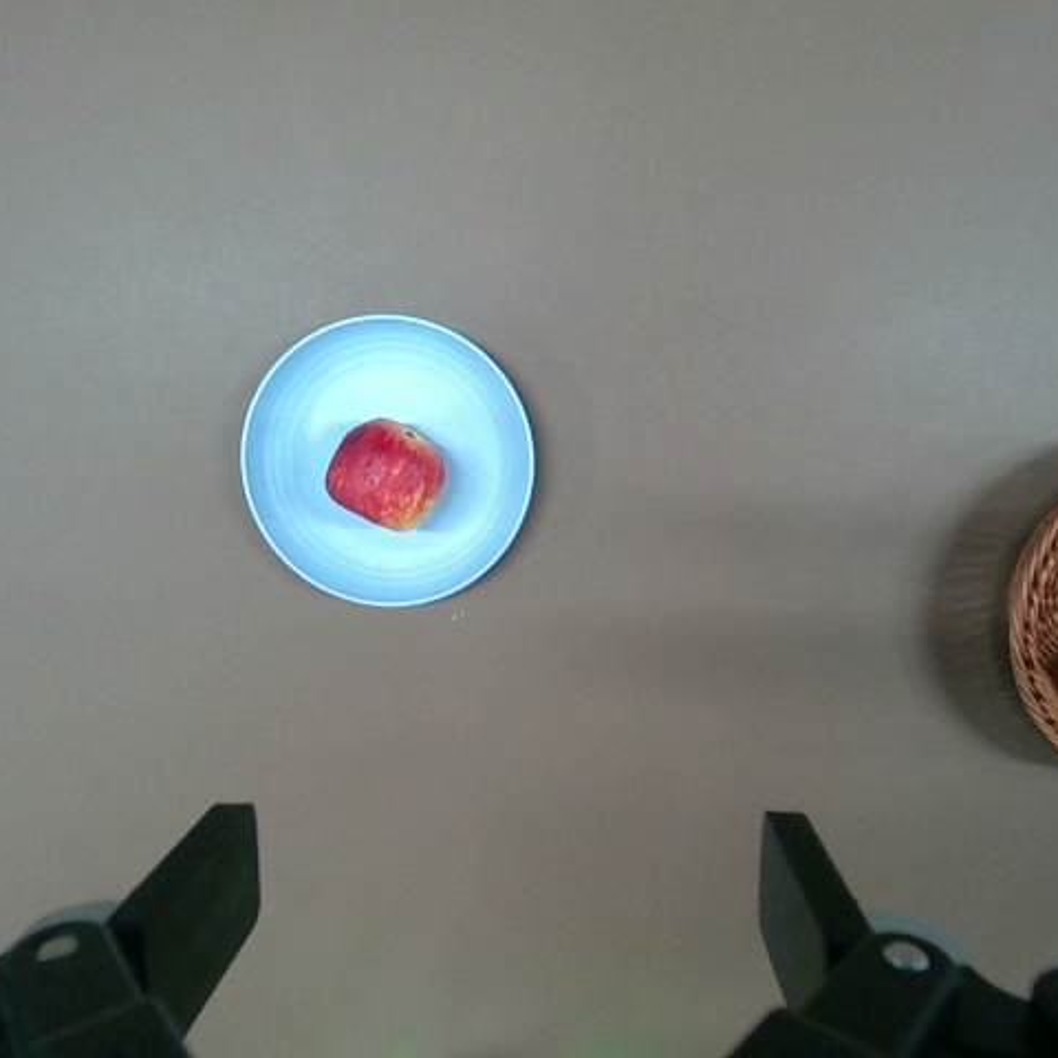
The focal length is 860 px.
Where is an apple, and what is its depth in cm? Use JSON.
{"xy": [389, 468], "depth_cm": 53.4}
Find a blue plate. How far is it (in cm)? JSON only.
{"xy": [404, 369], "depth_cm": 58.7}
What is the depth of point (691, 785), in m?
0.650
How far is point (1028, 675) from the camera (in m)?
0.579
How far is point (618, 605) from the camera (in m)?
0.626
